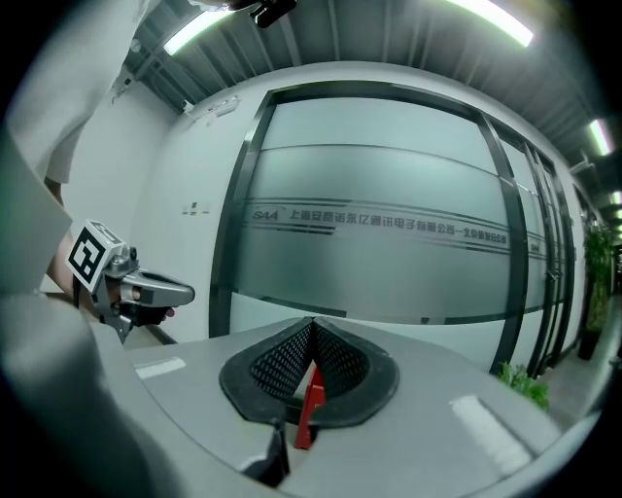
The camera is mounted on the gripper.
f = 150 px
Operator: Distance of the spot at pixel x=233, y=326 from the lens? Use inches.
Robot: Roughly 32.7 inches.
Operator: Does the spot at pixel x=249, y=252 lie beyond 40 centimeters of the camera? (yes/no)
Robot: Yes
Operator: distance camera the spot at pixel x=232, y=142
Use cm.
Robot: The depth is 93.0 centimeters.
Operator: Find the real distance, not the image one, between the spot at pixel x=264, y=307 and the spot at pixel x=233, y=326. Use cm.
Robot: Somewhere around 28.9 centimeters.
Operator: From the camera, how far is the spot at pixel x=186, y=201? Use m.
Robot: 0.935 meters, roughly.
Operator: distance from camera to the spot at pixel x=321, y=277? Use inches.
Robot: The camera is 30.6 inches from the spot at pixel x=321, y=277.
